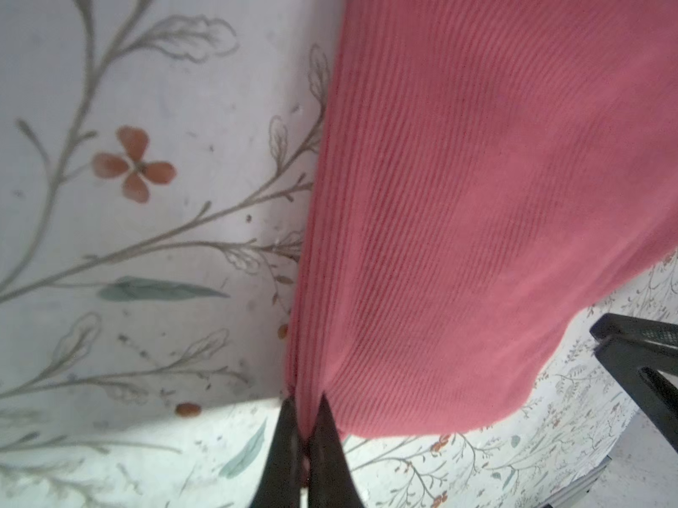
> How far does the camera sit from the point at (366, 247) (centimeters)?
about 9 centimeters
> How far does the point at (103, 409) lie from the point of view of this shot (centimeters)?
about 7 centimeters
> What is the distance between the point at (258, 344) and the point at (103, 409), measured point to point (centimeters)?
about 4 centimeters
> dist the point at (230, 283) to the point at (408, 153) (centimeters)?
about 6 centimeters
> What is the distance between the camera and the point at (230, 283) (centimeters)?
about 7 centimeters
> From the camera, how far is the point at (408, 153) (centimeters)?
about 8 centimeters
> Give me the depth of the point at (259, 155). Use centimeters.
about 7 centimeters
